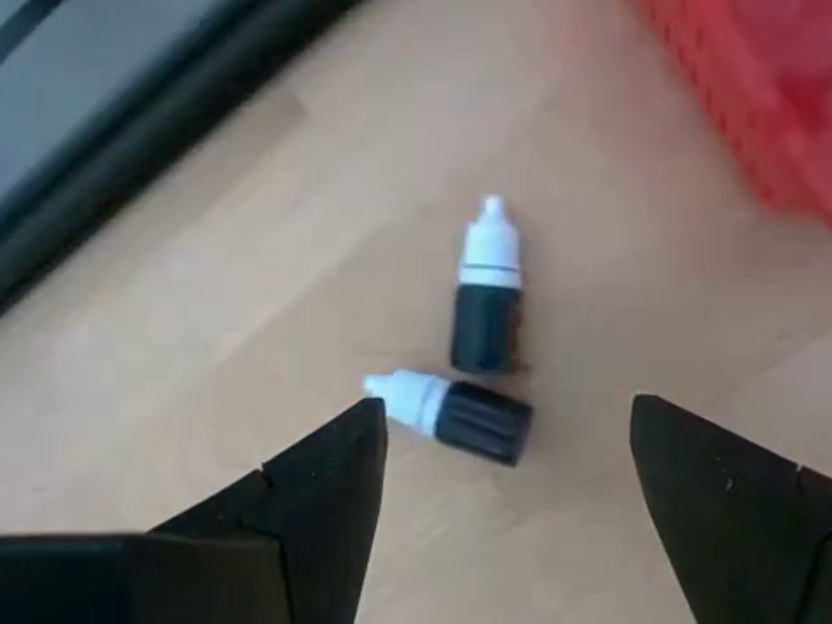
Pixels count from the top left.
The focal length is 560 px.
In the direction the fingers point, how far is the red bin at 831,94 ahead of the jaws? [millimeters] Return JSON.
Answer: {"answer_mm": 56}
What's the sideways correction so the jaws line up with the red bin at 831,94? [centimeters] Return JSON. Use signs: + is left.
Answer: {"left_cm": -8.6}
